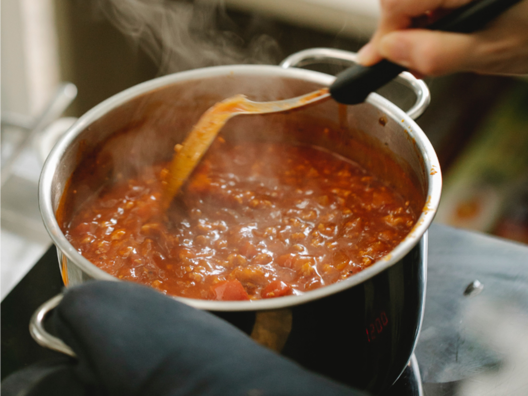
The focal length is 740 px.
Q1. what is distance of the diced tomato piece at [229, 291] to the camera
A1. 44.2cm

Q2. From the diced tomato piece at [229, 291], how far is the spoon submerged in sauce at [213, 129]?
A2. 13.2cm

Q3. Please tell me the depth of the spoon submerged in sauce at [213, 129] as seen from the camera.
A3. 52.3cm

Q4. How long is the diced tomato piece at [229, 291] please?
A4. 2.1cm

